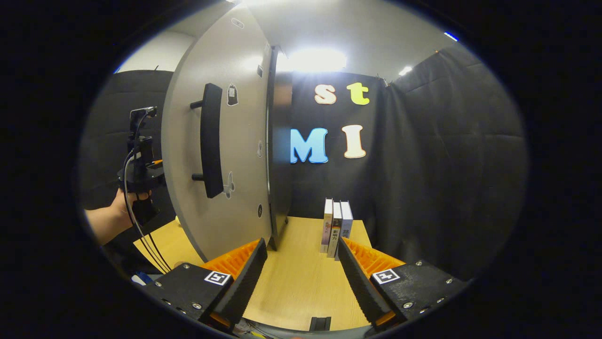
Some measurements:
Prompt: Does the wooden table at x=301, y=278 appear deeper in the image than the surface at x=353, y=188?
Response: no

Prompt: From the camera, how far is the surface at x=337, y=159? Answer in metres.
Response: Looks like 1.012 metres.

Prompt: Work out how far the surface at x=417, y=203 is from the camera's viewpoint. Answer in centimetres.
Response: That's 63.4 centimetres.

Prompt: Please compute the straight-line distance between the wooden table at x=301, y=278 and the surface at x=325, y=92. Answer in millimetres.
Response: Roughly 1431 millimetres in a straight line.

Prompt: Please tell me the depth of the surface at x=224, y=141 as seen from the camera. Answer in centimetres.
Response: I'd estimate 21.5 centimetres.

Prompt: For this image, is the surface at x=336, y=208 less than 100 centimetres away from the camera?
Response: yes

